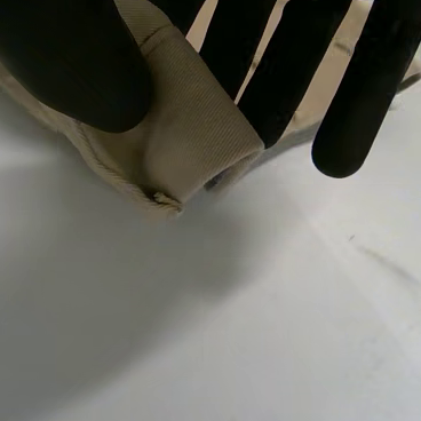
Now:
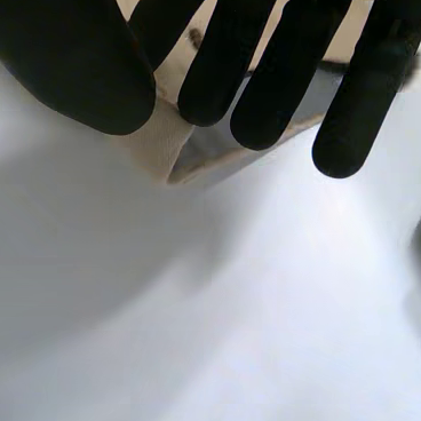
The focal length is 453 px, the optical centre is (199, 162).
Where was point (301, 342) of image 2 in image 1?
out of view
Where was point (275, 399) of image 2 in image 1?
out of view
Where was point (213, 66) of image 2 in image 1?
moved
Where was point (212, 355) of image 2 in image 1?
out of view
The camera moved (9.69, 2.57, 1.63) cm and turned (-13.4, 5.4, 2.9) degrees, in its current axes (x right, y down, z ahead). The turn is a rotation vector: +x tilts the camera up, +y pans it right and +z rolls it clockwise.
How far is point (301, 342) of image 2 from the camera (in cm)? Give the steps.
In image 1: out of view, so can't triangulate
Depth by eye ≈ 20.3 cm
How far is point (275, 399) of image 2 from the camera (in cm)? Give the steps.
In image 1: out of view, so can't triangulate
Depth by eye ≈ 18.1 cm
